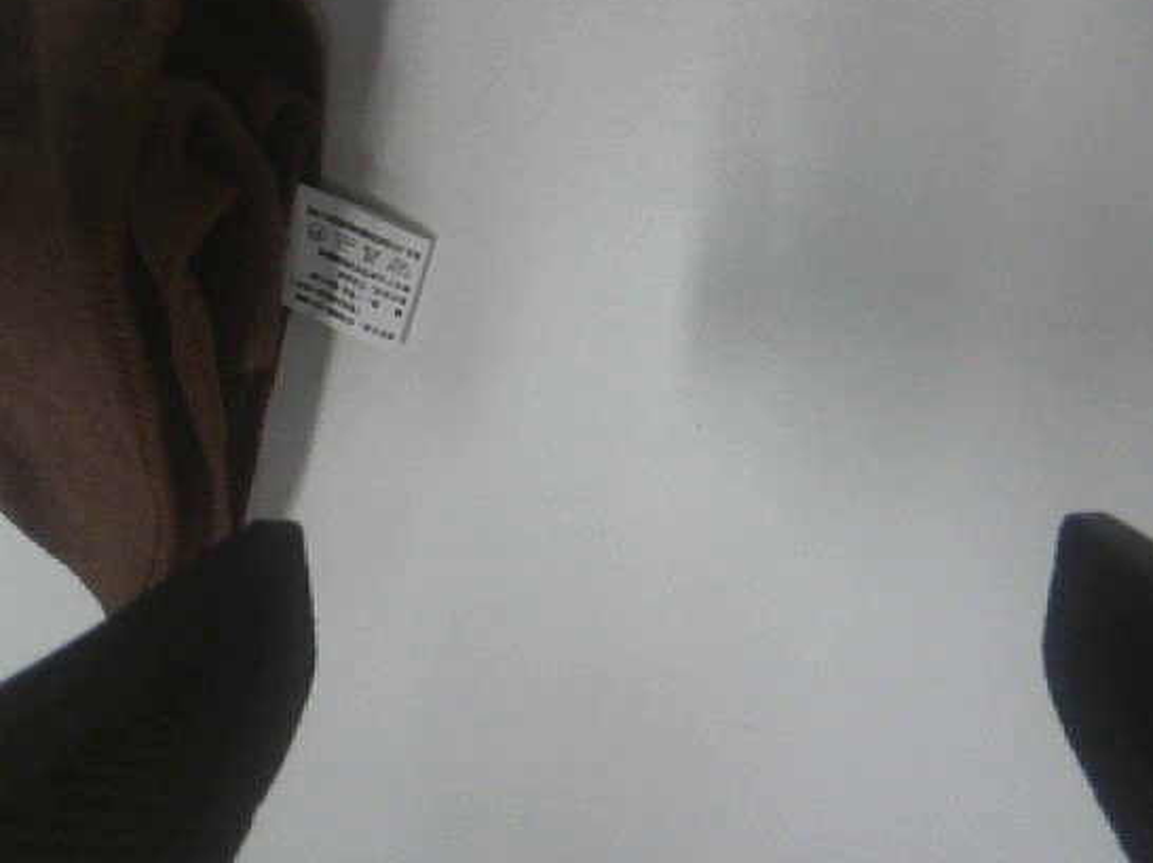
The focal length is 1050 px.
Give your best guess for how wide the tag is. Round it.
3 cm.
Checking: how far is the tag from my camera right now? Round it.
21 cm.
